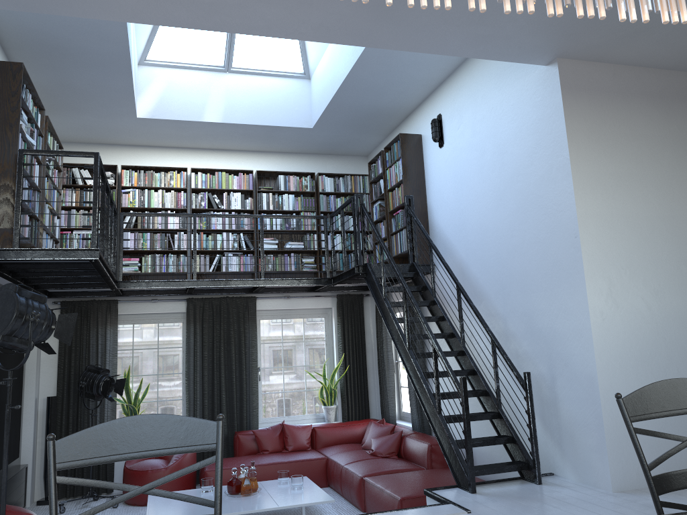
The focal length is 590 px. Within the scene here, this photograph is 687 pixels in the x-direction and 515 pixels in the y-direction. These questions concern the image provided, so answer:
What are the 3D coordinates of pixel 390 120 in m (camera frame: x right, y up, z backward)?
(0.61, 1.49, -7.82)

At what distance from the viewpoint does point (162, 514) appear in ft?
17.4

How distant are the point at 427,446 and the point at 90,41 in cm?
521

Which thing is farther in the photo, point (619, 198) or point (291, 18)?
point (619, 198)

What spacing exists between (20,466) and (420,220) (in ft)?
17.7

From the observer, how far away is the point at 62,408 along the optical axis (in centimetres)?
727

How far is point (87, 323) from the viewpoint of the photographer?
24.8 ft

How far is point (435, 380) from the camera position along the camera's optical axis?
16.2 feet

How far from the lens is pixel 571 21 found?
427 centimetres

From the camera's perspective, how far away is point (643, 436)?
14.2ft

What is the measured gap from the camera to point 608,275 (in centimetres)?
453

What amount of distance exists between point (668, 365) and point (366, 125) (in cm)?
473

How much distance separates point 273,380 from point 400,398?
178cm

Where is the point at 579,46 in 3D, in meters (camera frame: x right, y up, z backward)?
(1.85, 1.46, -4.64)

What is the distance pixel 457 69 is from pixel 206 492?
5.16m

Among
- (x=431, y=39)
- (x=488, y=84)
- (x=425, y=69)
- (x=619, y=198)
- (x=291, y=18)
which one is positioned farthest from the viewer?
(x=425, y=69)

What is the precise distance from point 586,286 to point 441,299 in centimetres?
245

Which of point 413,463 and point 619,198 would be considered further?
point 413,463

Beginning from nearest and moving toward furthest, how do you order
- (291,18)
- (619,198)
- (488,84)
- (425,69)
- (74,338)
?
(291,18) → (619,198) → (488,84) → (425,69) → (74,338)

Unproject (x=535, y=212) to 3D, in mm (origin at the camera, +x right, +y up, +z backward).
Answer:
(1634, 183, -5072)

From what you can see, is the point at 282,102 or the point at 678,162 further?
the point at 282,102

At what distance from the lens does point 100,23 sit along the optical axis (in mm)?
5237

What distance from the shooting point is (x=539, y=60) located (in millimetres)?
4829
